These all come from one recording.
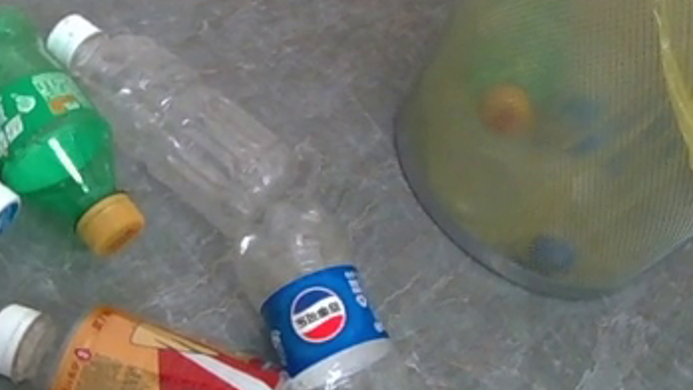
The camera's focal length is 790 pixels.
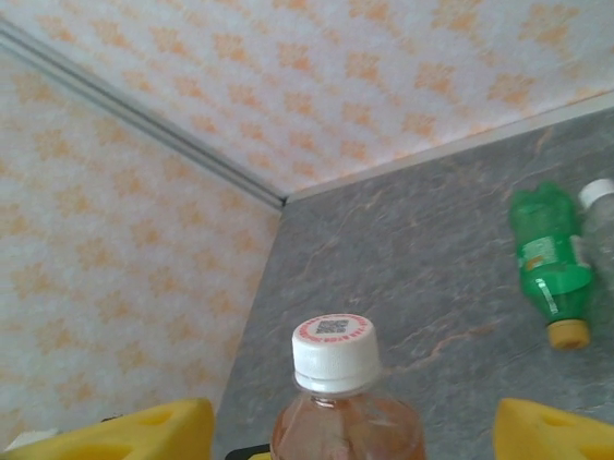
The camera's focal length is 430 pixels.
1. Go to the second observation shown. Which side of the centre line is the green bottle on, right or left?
right
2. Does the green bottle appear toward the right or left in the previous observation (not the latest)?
left
